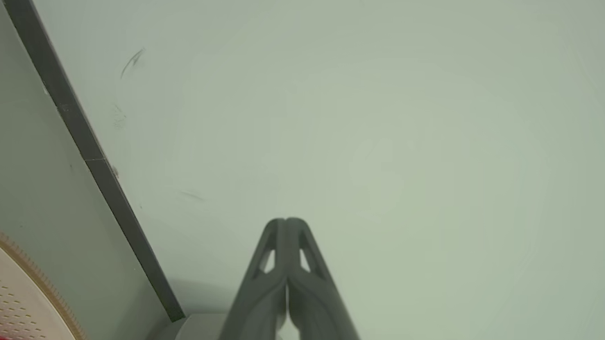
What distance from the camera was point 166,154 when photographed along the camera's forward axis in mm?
605

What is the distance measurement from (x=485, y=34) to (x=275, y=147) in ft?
1.12

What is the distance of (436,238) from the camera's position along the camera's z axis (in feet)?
2.09

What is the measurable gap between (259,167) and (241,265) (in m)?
0.26

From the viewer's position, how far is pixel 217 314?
733 millimetres

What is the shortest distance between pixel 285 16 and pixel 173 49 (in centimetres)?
17.7

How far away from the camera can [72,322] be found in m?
0.39

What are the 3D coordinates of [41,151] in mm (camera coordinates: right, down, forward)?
(-421, -31, 528)

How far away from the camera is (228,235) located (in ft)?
2.27

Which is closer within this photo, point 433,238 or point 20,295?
point 20,295

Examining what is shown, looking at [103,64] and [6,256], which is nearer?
[6,256]

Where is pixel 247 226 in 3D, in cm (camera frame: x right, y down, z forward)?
(-11.0, 11.3, 67.3)

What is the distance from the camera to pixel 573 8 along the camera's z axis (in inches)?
16.55

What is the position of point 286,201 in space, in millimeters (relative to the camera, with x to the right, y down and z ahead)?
(-29, 59, 634)

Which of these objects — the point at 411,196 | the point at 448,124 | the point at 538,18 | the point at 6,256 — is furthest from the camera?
the point at 411,196

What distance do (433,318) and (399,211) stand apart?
30.8cm

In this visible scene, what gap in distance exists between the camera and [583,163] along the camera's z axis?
1.714 feet

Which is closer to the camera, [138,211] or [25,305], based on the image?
[25,305]

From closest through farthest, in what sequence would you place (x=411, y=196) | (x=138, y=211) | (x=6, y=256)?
(x=6, y=256) < (x=411, y=196) < (x=138, y=211)

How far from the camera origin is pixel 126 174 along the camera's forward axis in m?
0.63

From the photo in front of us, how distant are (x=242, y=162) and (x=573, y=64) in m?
0.50

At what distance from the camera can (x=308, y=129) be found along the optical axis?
0.56 meters

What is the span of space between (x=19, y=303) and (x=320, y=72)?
48.4 cm
